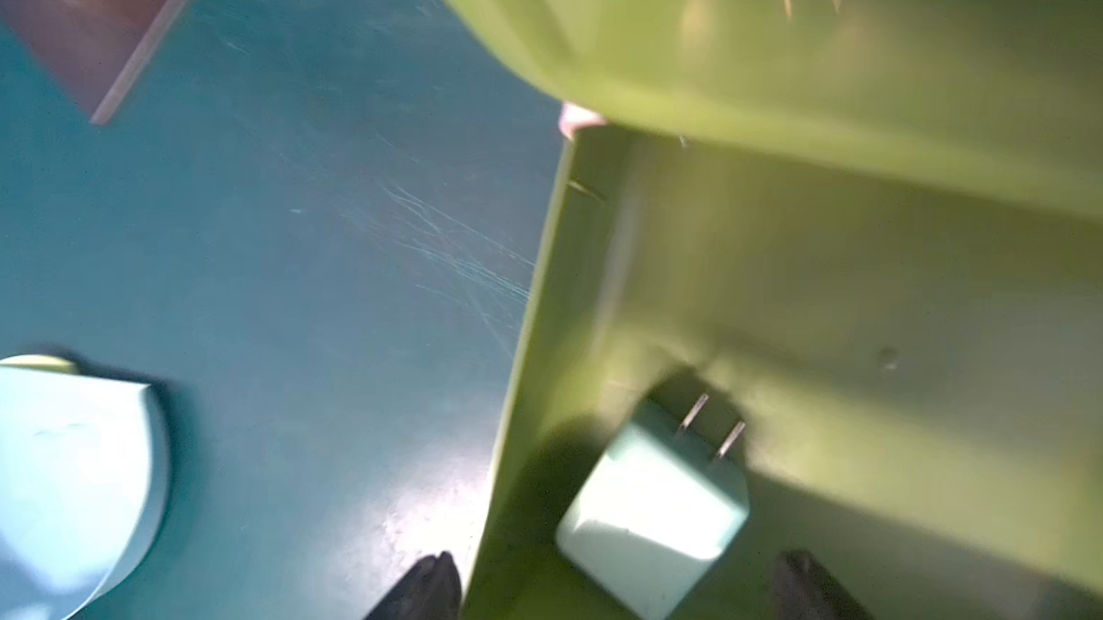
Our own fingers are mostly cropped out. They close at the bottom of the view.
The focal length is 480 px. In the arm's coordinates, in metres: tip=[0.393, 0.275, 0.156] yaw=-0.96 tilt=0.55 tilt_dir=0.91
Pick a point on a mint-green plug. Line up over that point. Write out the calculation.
Mint-green plug: pixel (652, 512)
Going straight down, the gripper lands at: (648, 518)
Error right in the image ≈ 0.001 m
Error up in the image ≈ 0.003 m
Image right, in the arm's axes = (cos(yaw), sin(yaw)) = (cos(-0.96), sin(-0.96)) = (0.574, -0.819)
Image up, in the arm's axes = (-sin(yaw), cos(yaw)) = (0.819, 0.574)
Move = error right × image right + error up × image up = 0.001 × (0.574, -0.819) + 0.003 × (0.819, 0.574) = (0.003, 0.001) m
Goal = tip + move = (0.393, 0.275) + (0.003, 0.001) = (0.396, 0.276) m
Distance to move = √(0.003² + 0.001²) = 0.003 m
Already lined up (within 0.02 m)? 0.003 < 0.02, so yes
